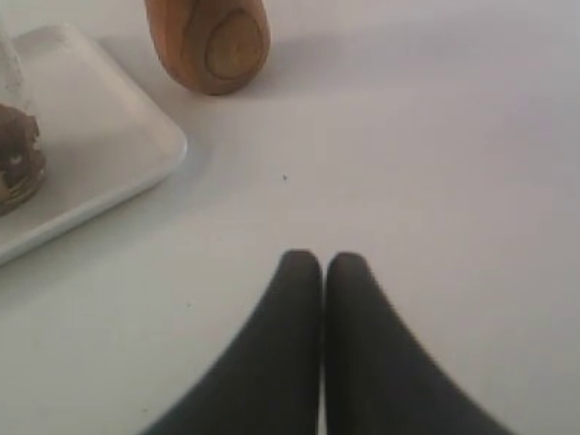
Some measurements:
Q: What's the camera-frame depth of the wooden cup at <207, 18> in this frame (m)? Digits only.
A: 0.46
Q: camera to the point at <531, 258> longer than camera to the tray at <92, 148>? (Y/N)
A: N
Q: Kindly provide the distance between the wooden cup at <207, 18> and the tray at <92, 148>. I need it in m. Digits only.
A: 0.11
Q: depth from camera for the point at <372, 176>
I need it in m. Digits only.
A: 0.40
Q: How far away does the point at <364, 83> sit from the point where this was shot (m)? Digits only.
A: 0.47
